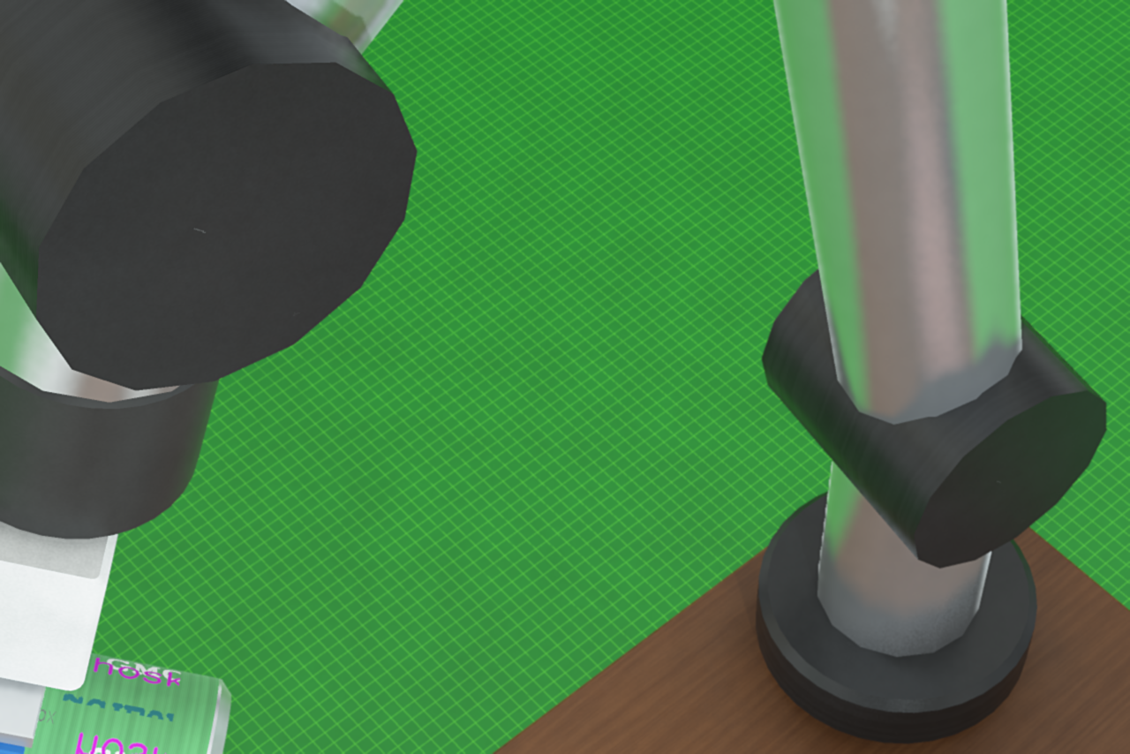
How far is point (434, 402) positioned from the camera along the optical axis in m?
2.13

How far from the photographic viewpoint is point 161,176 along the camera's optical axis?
0.51 metres

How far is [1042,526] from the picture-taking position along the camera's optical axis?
80.32 inches

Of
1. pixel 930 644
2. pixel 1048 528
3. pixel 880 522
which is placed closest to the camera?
pixel 880 522

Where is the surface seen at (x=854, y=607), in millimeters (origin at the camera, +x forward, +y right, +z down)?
(1031, 125, 100)

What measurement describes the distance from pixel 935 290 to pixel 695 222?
143.6 centimetres

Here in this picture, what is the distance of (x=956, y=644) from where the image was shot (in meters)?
1.05

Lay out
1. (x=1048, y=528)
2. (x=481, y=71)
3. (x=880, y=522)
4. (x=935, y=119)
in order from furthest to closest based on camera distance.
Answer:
(x=481, y=71) → (x=1048, y=528) → (x=880, y=522) → (x=935, y=119)

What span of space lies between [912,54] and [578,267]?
4.952ft

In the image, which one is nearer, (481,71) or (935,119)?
(935,119)

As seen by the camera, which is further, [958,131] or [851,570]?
[851,570]

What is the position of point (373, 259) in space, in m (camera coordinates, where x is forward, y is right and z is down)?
(0.568, -0.046, -0.028)

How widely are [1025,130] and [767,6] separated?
30.2 cm

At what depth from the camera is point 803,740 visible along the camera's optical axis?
3.475ft

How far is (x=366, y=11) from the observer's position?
1.779 feet

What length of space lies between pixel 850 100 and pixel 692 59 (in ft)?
5.48

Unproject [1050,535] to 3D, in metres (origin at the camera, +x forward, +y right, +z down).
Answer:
(2.034, 0.415, 0.135)

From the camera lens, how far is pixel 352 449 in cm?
210.1

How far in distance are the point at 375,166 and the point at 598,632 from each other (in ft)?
4.79

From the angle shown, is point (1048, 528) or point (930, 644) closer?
point (930, 644)

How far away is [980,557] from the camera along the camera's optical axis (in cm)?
100.5

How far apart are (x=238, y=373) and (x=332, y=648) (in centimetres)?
30.9

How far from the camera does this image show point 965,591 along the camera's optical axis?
102.0 centimetres
